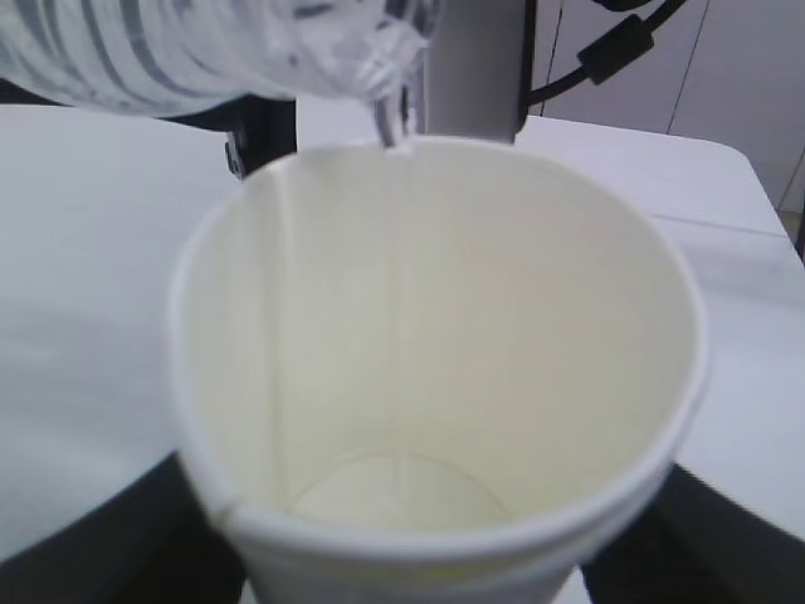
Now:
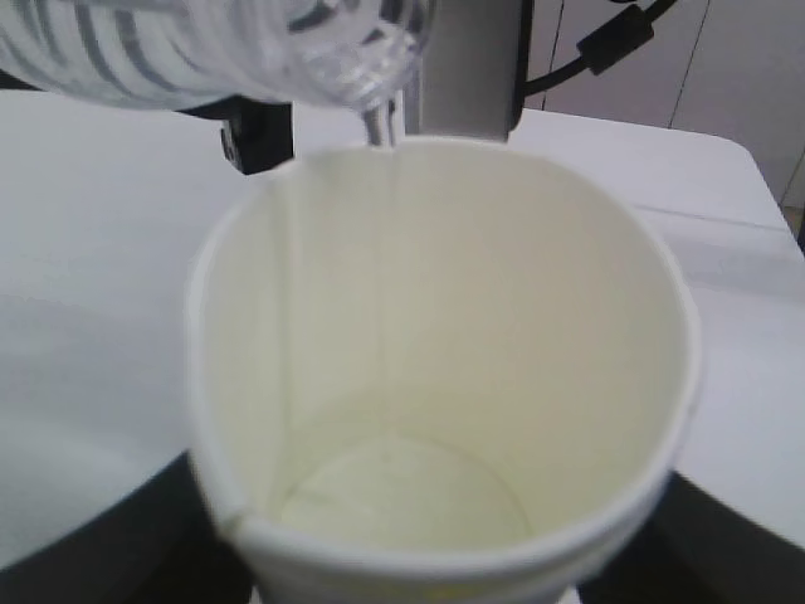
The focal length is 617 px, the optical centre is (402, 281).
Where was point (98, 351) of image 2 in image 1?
[99, 355]
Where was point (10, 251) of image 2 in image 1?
[11, 254]
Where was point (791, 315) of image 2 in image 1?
[791, 320]
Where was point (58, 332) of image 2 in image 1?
[59, 336]
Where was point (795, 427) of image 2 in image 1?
[795, 431]
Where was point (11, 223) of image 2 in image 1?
[12, 227]
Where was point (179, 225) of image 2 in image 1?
[179, 230]
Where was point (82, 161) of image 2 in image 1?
[83, 166]
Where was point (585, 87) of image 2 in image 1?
[585, 97]
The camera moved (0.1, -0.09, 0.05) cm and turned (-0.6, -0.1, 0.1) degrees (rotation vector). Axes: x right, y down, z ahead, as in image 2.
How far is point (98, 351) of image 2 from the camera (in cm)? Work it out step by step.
In image 1: (99, 355)
Lens distortion: small
With the camera's turn undone = (99, 355) rotated by (0.6, 0.1, -0.1) degrees = (101, 349)
Shift in x = 101 - 98 = 3 px, too small to triangulate
Depth ≈ 25.1 cm
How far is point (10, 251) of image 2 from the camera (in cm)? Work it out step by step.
In image 1: (11, 254)
Lens distortion: small
With the camera's turn undone = (11, 254) rotated by (0.6, 0.1, -0.1) degrees = (12, 248)
Shift in y = 248 - 251 = -3 px, too small to triangulate
Depth ≈ 30.4 cm
